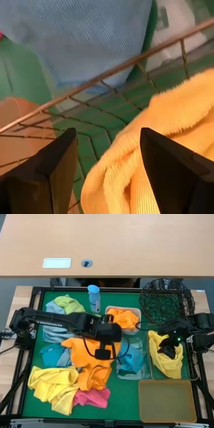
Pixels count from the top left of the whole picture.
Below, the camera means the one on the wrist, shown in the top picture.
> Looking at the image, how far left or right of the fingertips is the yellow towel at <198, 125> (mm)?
78 mm right.
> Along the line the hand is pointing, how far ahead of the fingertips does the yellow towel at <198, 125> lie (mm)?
48 mm.
